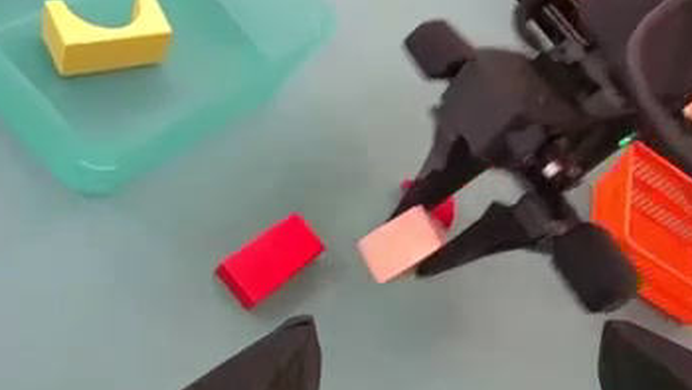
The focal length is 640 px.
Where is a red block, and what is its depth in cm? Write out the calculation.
Location: (283, 250)
Endpoints: (230, 289), (309, 230)
Size in pixels = sqrt((309 - 230)^2 + (289 - 230)^2) = 99 px
True size ≈ 6.0 cm
Distance from the camera = focal length * true size / size in pixels = 640 * 6.0 / 99 = 38.8 cm
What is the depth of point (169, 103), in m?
0.39
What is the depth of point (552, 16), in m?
0.64
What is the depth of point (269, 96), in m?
0.43
